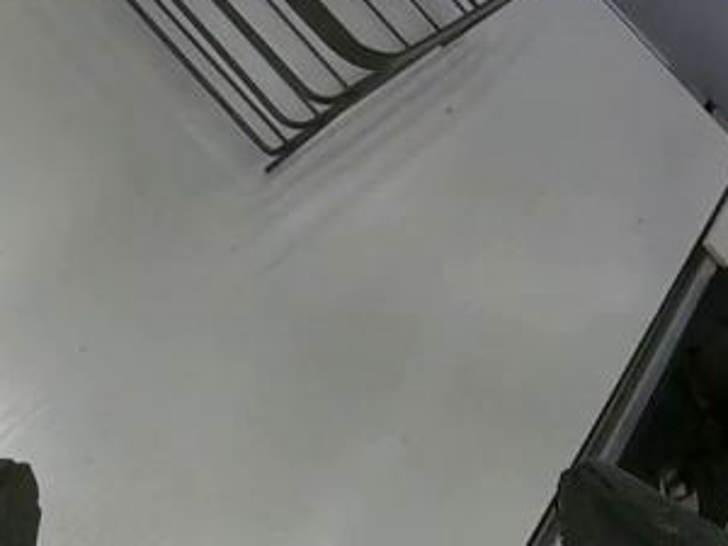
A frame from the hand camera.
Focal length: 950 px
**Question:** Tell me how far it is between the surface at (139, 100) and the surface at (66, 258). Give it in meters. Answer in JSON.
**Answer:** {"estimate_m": 0.096}

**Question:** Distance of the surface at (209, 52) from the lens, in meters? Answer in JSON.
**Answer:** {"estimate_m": 0.486}

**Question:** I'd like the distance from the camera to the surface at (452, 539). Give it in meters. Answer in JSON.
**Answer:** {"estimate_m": 0.425}

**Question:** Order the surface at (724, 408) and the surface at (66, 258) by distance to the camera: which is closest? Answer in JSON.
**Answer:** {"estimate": "surface at (66, 258)"}

